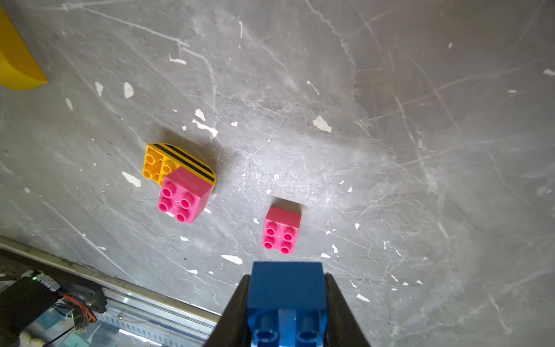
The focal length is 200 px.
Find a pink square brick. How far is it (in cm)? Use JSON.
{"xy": [282, 223], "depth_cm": 17.8}
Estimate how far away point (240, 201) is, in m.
0.20
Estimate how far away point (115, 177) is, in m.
0.22
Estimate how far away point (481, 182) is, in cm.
14.7
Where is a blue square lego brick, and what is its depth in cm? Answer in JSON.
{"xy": [288, 284], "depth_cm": 8.0}
